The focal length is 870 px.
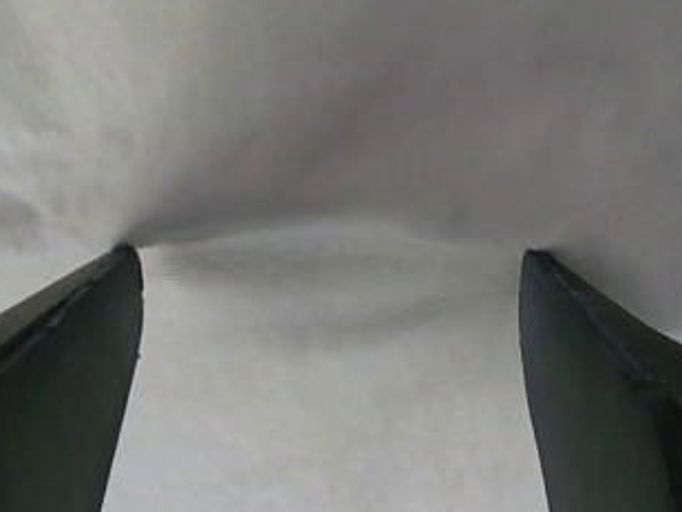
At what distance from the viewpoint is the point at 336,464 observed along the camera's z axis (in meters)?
0.189

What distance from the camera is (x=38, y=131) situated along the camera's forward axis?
14.8cm

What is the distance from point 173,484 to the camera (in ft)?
0.665

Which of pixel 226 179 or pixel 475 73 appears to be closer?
pixel 475 73

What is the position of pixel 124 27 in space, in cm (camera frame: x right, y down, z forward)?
(-3.4, -3.6, 13.3)

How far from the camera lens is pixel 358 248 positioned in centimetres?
15.2

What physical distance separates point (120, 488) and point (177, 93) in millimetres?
108

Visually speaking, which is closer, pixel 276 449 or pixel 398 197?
pixel 398 197

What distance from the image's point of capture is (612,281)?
0.147 metres

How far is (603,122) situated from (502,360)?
0.052 meters

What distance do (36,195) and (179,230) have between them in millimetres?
27

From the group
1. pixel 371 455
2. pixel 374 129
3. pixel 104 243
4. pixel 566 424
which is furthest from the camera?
pixel 371 455

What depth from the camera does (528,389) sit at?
0.141m

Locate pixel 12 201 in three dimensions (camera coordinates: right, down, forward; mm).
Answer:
(-60, -10, 159)

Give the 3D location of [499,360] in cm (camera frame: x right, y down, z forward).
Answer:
(2.9, 1.9, 16.2)

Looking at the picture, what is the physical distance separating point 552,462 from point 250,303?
64mm

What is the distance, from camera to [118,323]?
5.40 inches

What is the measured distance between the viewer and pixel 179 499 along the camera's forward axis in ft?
0.675

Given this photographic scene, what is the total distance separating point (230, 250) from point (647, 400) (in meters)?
0.089

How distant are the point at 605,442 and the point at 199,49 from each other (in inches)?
3.21

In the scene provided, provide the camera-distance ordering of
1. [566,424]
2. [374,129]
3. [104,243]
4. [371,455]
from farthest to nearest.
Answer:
[371,455] > [104,243] > [374,129] > [566,424]

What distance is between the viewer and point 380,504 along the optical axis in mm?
194

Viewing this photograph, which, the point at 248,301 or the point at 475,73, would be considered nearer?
the point at 475,73
